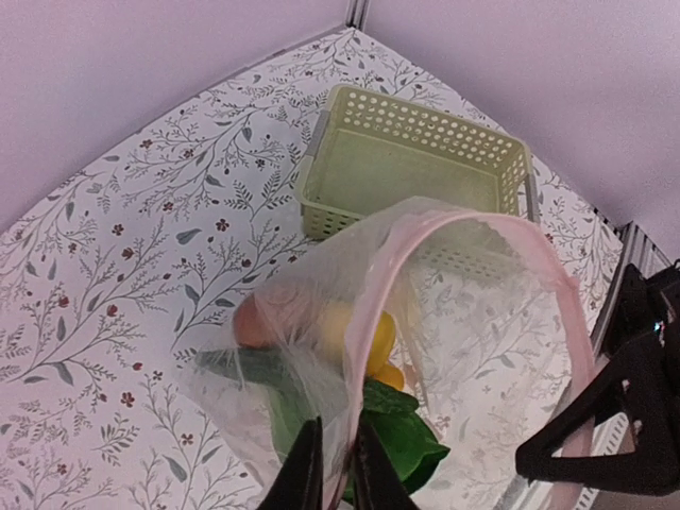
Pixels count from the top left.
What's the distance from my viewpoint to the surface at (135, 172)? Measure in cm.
44.9
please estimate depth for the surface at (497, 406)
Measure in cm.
37.8
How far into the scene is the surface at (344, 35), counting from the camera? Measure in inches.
25.8
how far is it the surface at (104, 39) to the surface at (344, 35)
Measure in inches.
18.7
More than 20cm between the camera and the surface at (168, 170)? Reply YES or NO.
YES
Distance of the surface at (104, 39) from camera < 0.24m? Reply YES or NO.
NO
